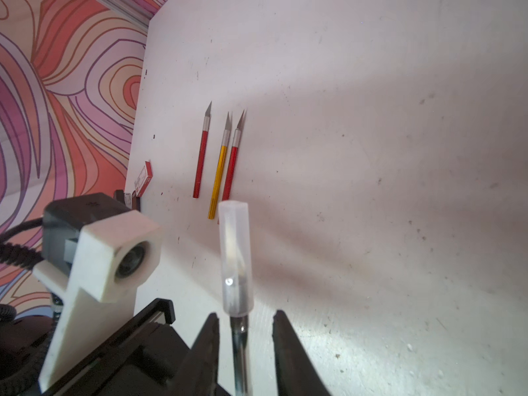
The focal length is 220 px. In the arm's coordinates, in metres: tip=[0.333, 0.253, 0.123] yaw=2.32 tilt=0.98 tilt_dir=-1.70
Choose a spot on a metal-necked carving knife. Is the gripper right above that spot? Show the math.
Metal-necked carving knife: at (240, 346)
Going straight down, the gripper lands at: (249, 324)
Error right in the picture ≈ -0.004 m
Error up in the picture ≈ -0.009 m
Picture right, in the arm's axes = (cos(yaw), sin(yaw)) = (cos(2.32), sin(2.32)) = (-0.681, 0.732)
Picture up, in the arm's axes = (-sin(yaw), cos(yaw)) = (-0.732, -0.681)
Move = error right × picture right + error up × picture up = -0.004 × (-0.681, 0.732) + (-0.009) × (-0.732, -0.681) = (0.009, 0.003) m
Goal = tip + move = (0.333, 0.253) + (0.009, 0.003) = (0.342, 0.256) m
Length of the move = √(0.009² + 0.003²) = 0.009 m
Lined up (within 0.02 m)? 0.009 < 0.02, so yes
